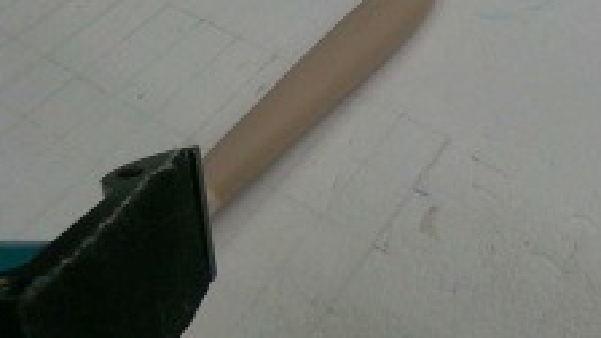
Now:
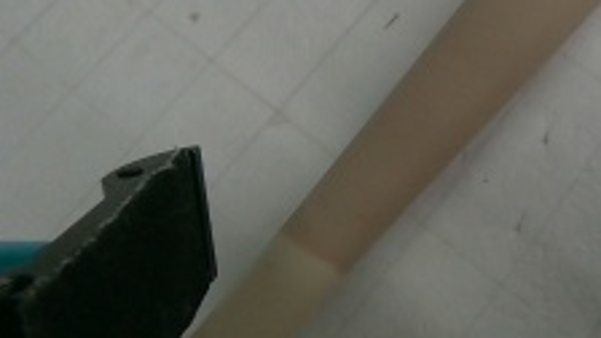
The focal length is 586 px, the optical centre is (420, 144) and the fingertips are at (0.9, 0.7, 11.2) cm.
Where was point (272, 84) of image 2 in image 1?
[186, 125]
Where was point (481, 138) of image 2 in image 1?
[310, 141]
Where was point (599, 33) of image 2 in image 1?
[382, 84]
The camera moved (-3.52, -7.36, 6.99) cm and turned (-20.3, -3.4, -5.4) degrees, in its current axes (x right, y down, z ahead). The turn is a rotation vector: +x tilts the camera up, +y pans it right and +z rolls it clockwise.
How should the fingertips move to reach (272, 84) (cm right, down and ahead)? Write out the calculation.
Same point in image 1: (186, 125)
Lens distortion: small
Without the rotation = (186, 125) rotated by (20.3, 3.4, 5.4) degrees = (221, -114)
Disparity in y = -114 - 84 = -198 px
Pixels from centre = -114 - 144 = -258 px
Depth = (focal length * move down - pixels from centre * move ahead) / disparity = (586 * (-7.36) - (-258) * 6.99) / (-198) = (-4312.96 - (-1803.42)) / (-198) = -2509.54 / (-198) = 12.7 cm
Right of the camera = (x - centre x) * depth / focal length = (272 - 420) * 12.7 / 586 = -3.2 cm
Down from the camera = (y - centre y) * depth / focal length = (84 - 144) * 12.7 / 586 = -1.3 cm
From the fingertips = (right, down, depth) - fingertips = (-3.2, -1.3, 12.7) - (0.9, 0.7, 11.2) = (-4.1, -2.0, 1.5) cm
Between the fingers? no
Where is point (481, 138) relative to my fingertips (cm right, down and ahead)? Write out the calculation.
Same point in image 1: (310, 141)
Lens distortion: small
Without the rotation = (310, 141) rotated by (20.3, 3.4, 5.4) degrees = (351, -85)
Disparity in y = -85 - 138 = -223 px
Pixels from centre = -85 - 144 = -229 px
Depth = (focal length * move down - pixels from centre * move ahead) / disparity = (586 * (-7.36) - (-229) * 6.99) / (-223) = (-4312.96 - (-1600.71)) / (-223) = -2712.25 / (-223) = 12.2 cm
Right of the camera = (x - centre x) * depth / focal length = (481 - 420) * 12.2 / 586 = 1.3 cm
Down from the camera = (y - centre y) * depth / focal length = (138 - 144) * 12.2 / 586 = -0.1 cm
From the fingertips = (right, down, depth) - fingertips = (1.3, -0.1, 12.2) - (0.9, 0.7, 11.2) = (0.4, -0.8, 1.0) cm
Between the fingers? maybe
